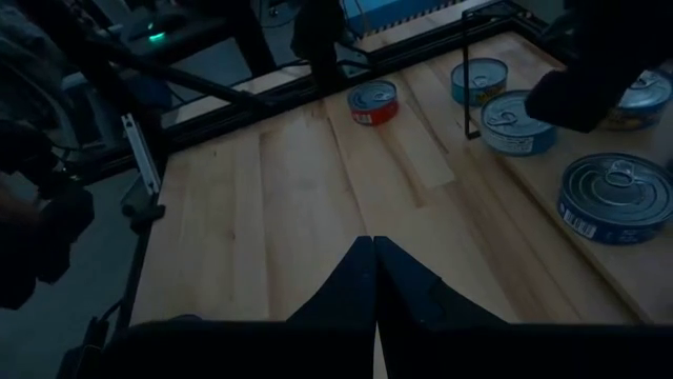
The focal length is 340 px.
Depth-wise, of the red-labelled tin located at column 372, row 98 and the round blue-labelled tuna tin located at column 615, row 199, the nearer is the round blue-labelled tuna tin.
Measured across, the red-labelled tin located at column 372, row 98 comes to 3.2 inches.
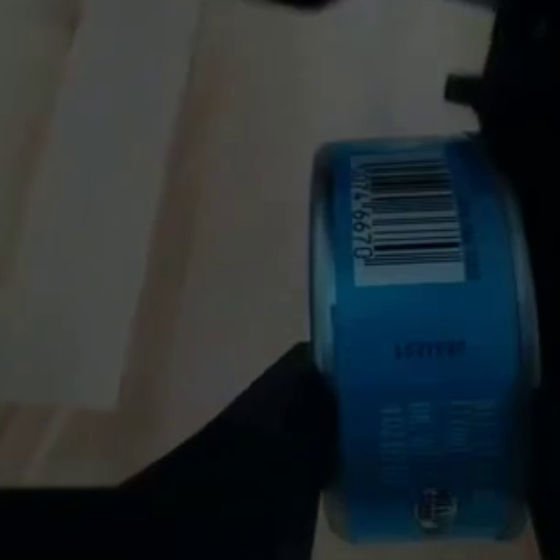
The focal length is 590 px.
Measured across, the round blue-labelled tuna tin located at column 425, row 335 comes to 1.3 inches.
